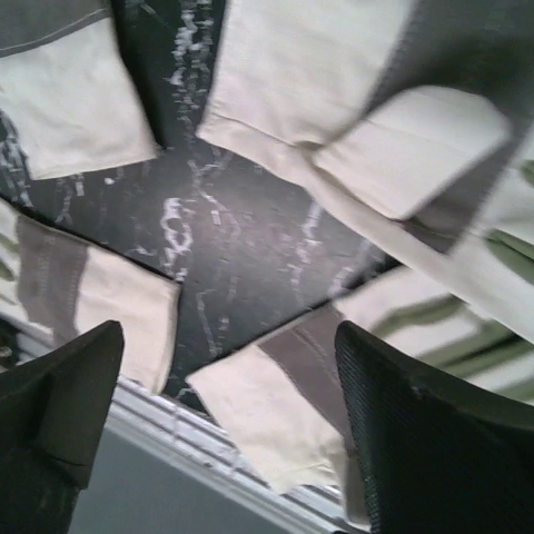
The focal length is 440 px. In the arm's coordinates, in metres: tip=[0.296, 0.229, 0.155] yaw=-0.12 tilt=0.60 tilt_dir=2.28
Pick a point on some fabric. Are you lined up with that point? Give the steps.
Fabric: pixel (51, 280)
Going straight down, the gripper lands at: (336, 213)
Offset right in the image ~ -0.236 m
Offset up in the image ~ -0.095 m
Image right, in the arm's axes = (cos(yaw), sin(yaw)) = (cos(-0.12), sin(-0.12)) = (0.993, -0.120)
Image up, in the arm's axes = (-sin(yaw), cos(yaw)) = (0.120, 0.993)
Move = offset right * image right + offset up * image up = -0.236 * (0.993, -0.120) + (-0.095) * (0.120, 0.993) = (-0.246, -0.066) m
New position = tip + move = (0.296, 0.229) + (-0.246, -0.066) = (0.050, 0.163) m
Length of the move = sqrt((-0.246)**2 + (-0.066)**2) = 0.255 m
Lined up (within 0.02 m)? 0.255 >= 0.02, so no
